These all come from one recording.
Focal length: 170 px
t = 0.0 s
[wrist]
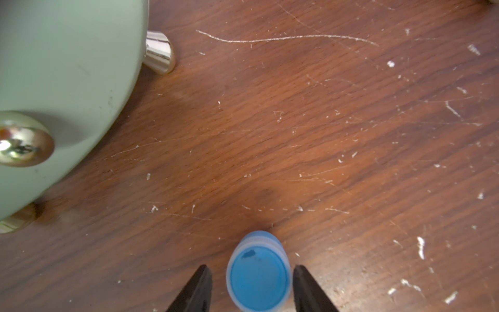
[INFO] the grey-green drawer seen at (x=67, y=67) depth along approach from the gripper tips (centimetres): 3
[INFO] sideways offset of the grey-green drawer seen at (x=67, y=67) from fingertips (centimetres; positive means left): 9
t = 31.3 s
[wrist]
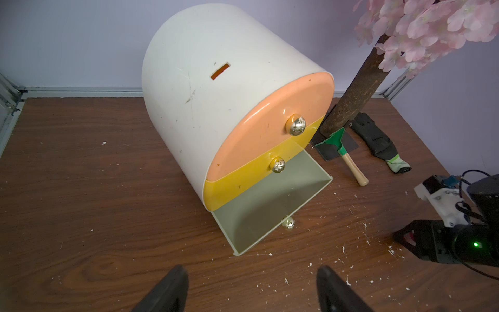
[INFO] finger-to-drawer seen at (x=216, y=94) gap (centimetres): 14
